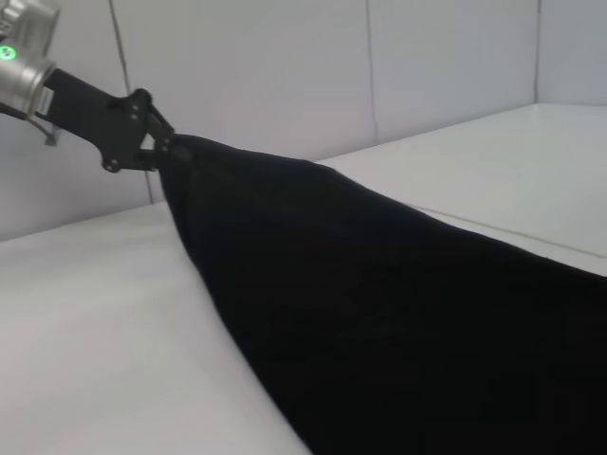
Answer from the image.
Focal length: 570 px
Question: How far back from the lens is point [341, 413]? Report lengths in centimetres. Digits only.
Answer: 31.1

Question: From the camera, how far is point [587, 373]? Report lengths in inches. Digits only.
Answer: 12.6

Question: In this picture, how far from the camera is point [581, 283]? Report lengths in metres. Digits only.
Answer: 0.413

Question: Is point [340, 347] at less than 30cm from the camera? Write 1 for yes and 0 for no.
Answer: 0

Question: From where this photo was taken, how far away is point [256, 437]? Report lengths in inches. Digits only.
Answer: 11.7

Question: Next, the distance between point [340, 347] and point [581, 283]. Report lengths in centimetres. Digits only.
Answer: 18.3

